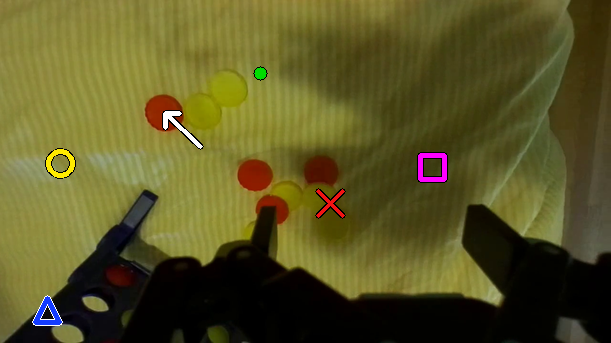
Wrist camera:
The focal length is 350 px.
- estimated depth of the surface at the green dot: 29.7 cm
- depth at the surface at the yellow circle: 32.7 cm
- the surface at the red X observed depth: 33.0 cm
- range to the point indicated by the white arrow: 30.9 cm
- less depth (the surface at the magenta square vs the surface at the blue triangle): the surface at the blue triangle
